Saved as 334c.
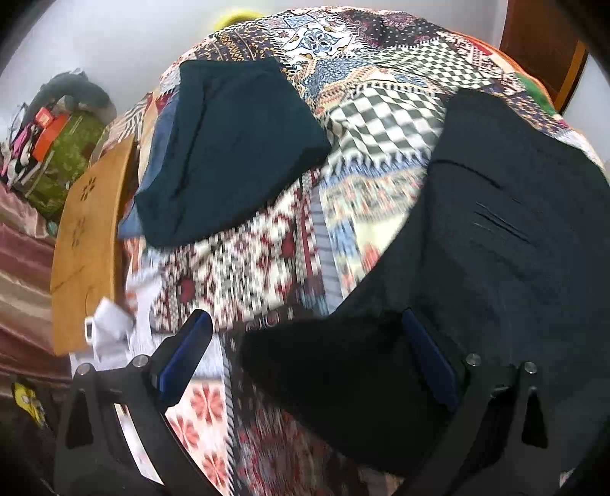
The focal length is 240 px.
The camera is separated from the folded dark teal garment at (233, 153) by 257 mm.
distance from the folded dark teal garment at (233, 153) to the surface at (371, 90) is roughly 174 mm
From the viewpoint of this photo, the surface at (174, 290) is 218 mm away.
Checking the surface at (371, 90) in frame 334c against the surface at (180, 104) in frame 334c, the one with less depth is the surface at (371, 90) in frame 334c.
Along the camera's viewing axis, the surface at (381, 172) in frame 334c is 165 mm out.
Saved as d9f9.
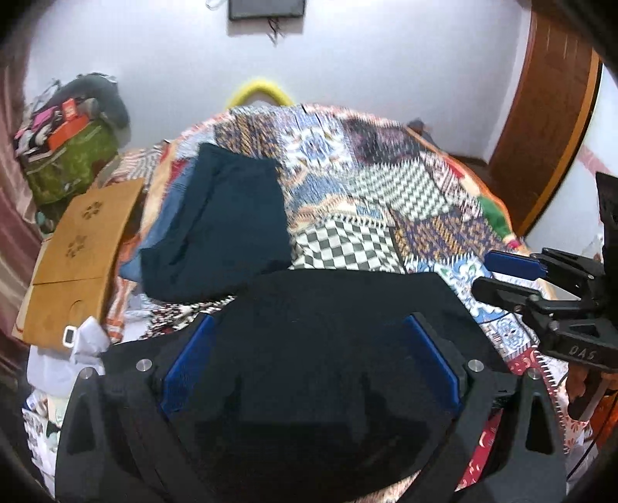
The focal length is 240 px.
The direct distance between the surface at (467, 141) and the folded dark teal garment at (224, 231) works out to 2253 mm.
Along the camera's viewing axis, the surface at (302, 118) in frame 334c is 250 mm out.
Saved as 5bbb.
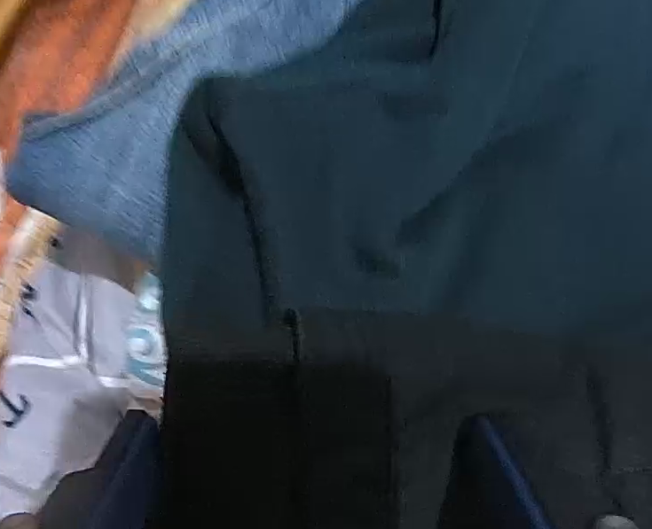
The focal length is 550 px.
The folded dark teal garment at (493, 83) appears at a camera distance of 153 mm.
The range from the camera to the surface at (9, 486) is 171 mm.
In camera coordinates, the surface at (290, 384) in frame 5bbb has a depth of 122 mm.
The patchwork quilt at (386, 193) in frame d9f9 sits 462 mm from the camera.
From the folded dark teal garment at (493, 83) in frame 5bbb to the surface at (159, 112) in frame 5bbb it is 97 mm.
